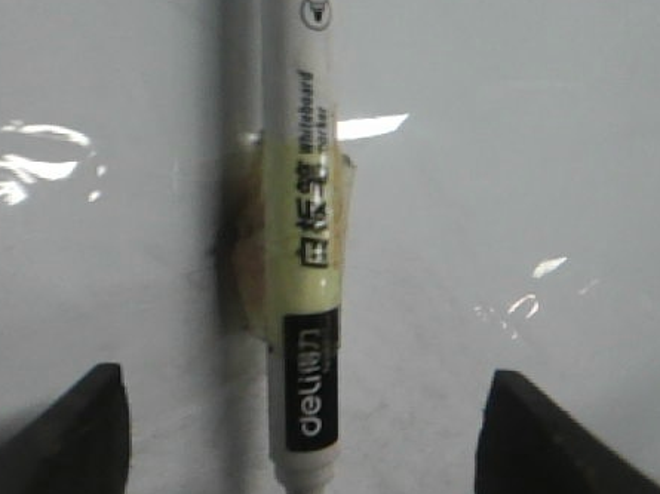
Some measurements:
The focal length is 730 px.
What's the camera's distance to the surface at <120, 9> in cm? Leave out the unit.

14.0

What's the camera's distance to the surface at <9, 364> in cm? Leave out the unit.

13.6

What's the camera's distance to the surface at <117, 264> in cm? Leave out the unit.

14.7

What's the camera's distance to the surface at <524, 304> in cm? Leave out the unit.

22.6

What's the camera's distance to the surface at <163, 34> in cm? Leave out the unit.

14.6

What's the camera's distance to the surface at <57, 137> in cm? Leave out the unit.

13.6

